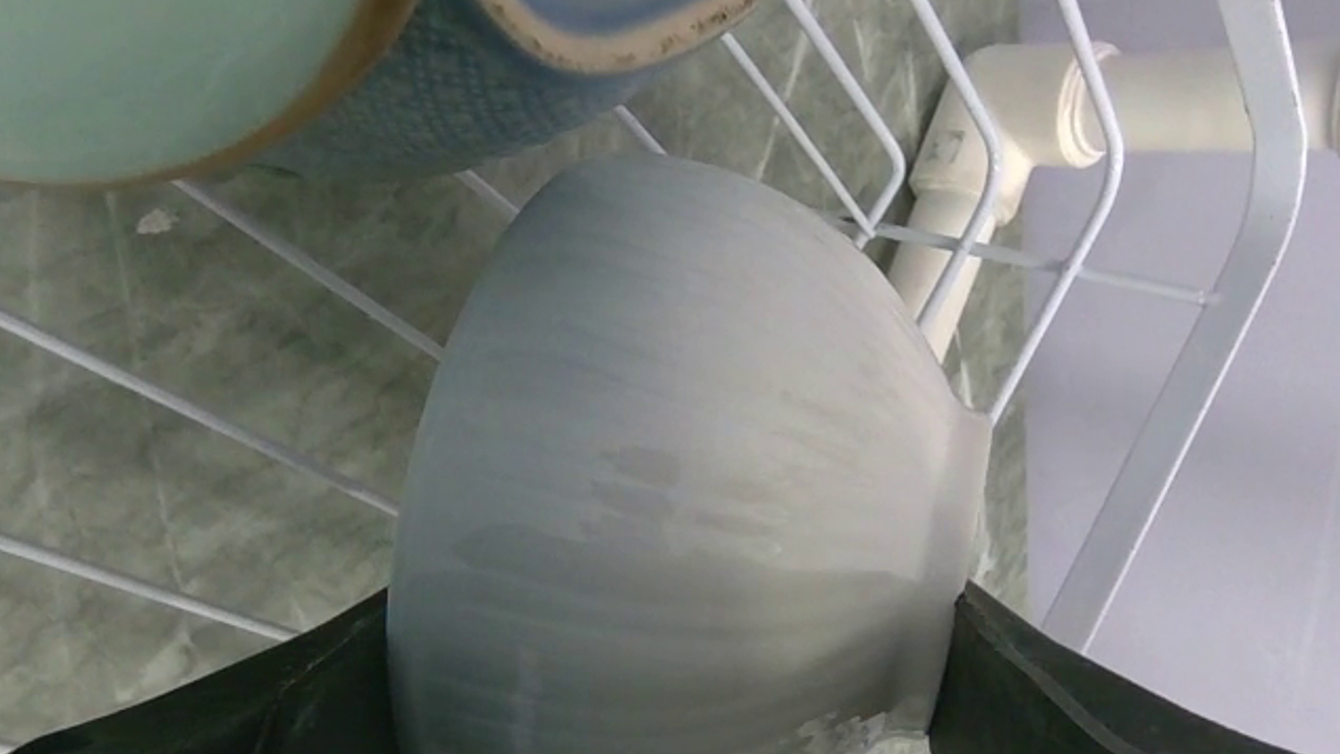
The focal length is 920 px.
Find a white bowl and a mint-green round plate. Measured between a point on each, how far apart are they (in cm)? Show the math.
White bowl: pixel (681, 470), depth ≈ 10.4 cm
Mint-green round plate: pixel (49, 60), depth ≈ 7.2 cm
Difference across the image ≈ 5.9 cm
Depth difference = 10.4 - 7.2 = 3.2 cm
Straight-line distance = √(difference across the image² + depth difference²) = √(5.9² + 3.2²) = 6.7 cm
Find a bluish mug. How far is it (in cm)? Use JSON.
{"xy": [529, 38], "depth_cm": 7.5}
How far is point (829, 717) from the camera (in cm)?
11.4
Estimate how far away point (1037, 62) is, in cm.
25.0
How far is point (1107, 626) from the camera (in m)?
0.42
